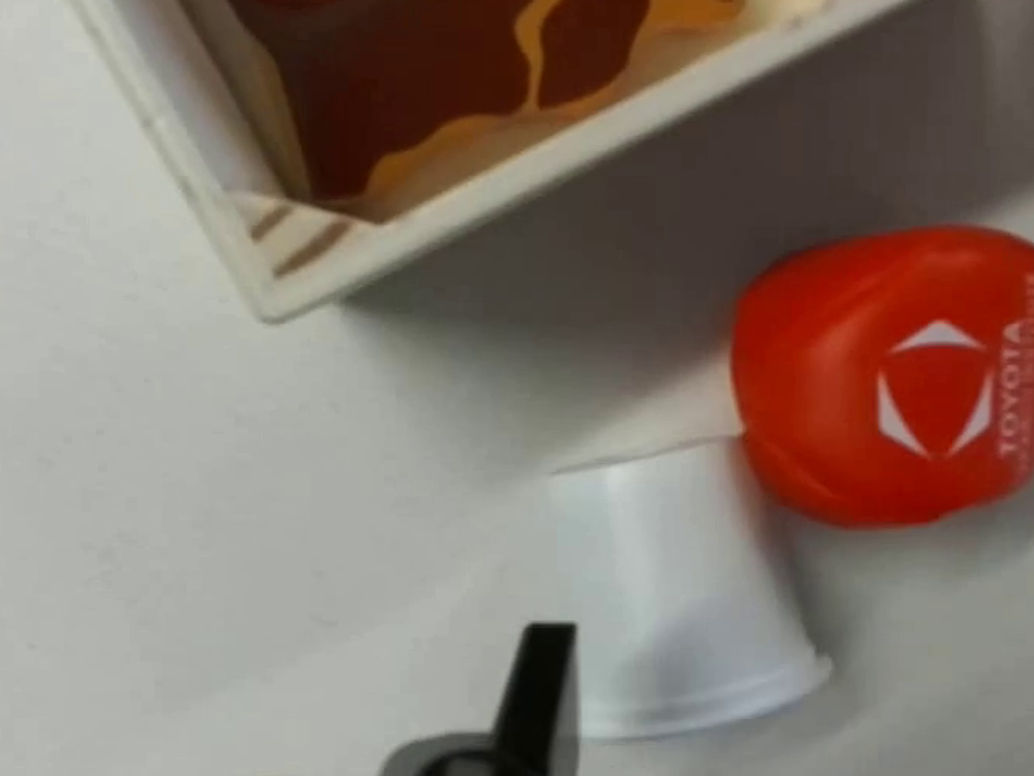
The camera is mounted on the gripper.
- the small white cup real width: 4 centimeters
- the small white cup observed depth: 21 centimeters
